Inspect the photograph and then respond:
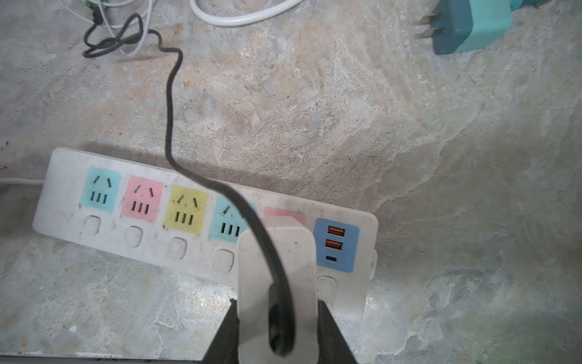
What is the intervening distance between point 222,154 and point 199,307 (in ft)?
0.462

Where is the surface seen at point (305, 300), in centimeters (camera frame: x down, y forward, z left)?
(3.9, 8.2, -1.0)

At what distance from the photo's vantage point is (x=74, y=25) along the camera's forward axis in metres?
0.241

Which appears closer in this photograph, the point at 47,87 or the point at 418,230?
the point at 418,230

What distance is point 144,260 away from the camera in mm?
175

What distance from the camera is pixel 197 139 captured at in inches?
8.35

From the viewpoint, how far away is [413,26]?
198 millimetres

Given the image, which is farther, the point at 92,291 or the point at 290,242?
the point at 92,291

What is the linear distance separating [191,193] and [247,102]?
103mm

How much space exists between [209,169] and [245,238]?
0.144 metres

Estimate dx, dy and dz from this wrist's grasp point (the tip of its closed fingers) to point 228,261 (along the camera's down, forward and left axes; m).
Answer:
(-0.001, 0.073, 0.041)

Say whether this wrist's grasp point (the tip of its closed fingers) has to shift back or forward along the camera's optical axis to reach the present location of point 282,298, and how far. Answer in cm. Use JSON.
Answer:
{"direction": "back", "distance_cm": 1.7}

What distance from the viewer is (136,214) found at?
0.588 feet

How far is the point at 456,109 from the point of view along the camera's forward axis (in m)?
0.187

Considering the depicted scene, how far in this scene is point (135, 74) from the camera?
0.227 meters

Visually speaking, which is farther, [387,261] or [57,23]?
[57,23]

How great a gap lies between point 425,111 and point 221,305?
0.841 feet

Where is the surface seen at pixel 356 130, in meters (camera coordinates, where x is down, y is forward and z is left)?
(-0.059, 0.196, -0.073)

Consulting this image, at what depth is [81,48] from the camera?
0.778 ft

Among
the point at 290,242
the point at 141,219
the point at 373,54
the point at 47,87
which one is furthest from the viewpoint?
the point at 47,87

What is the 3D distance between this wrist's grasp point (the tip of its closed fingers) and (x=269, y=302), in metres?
0.017

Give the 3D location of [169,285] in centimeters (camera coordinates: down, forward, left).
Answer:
(8.2, 20.2, 10.9)

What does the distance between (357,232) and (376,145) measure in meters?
0.085

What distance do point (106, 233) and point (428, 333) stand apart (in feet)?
0.957

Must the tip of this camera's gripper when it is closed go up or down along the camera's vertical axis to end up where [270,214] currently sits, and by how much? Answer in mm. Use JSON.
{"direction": "up", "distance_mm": 37}

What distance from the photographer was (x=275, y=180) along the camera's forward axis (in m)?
0.200

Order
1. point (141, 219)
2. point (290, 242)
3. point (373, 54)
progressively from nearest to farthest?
point (290, 242)
point (141, 219)
point (373, 54)
